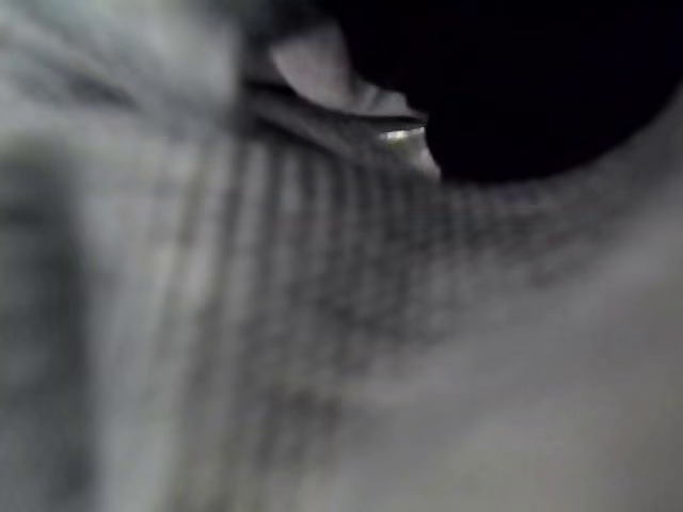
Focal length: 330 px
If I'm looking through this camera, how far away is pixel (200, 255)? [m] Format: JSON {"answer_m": 0.084}
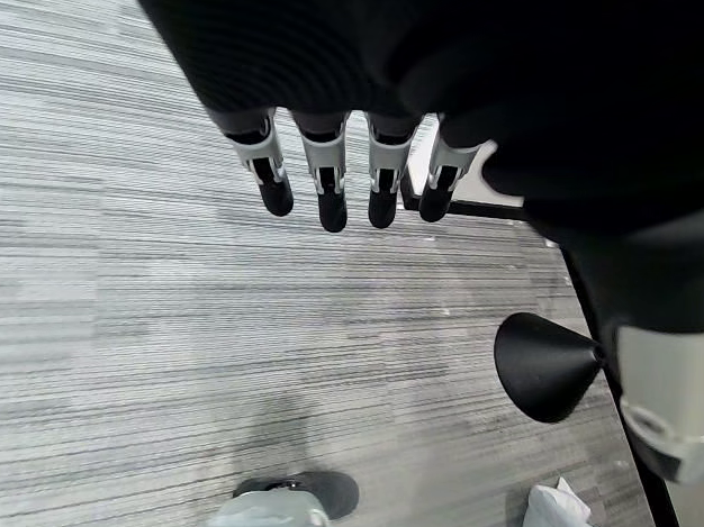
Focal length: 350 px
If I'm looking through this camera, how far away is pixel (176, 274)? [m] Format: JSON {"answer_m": 0.562}
